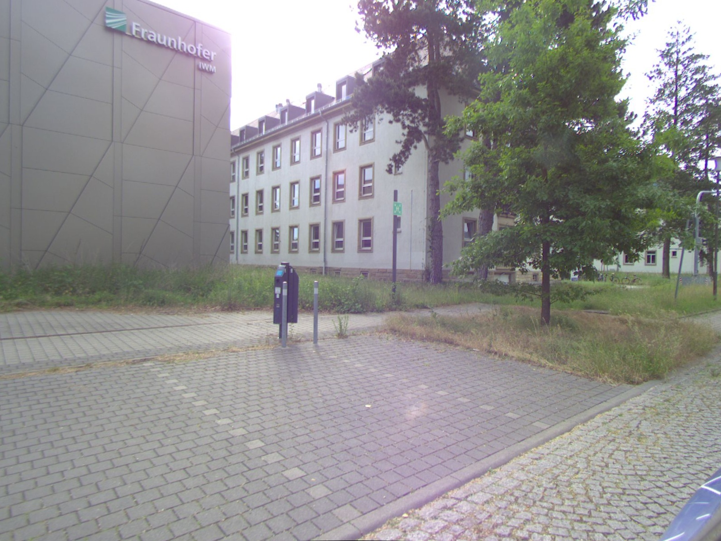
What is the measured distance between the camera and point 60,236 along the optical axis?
1410cm

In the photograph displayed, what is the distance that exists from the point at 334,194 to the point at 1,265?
2149 cm

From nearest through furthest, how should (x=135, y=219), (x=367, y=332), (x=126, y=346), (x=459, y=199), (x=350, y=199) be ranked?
(x=126, y=346)
(x=367, y=332)
(x=459, y=199)
(x=135, y=219)
(x=350, y=199)

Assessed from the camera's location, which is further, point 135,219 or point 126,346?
point 135,219

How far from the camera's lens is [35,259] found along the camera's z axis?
13722mm

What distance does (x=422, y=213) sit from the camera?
2568 cm

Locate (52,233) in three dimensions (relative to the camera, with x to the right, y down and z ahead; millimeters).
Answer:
(-9703, -1134, 13989)

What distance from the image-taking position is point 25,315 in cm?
965

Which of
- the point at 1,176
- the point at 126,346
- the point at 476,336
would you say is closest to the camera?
the point at 126,346

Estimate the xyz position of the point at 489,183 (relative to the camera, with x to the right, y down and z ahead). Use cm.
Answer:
(270, -176, 937)

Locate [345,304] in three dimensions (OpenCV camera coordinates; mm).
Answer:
(-412, 924, 12660)

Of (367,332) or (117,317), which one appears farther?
(117,317)

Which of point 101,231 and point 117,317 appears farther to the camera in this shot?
point 101,231

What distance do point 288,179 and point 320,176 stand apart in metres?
4.59

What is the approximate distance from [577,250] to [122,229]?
14.0 m

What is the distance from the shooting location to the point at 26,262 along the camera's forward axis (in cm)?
1360

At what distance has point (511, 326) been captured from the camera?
32.2ft

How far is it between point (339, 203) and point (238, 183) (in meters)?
16.6

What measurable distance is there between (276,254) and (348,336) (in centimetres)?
3032

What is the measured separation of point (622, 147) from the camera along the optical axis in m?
9.15

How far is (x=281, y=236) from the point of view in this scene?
123 ft

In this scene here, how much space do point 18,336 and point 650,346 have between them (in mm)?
10475

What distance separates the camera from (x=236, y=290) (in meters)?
13.1
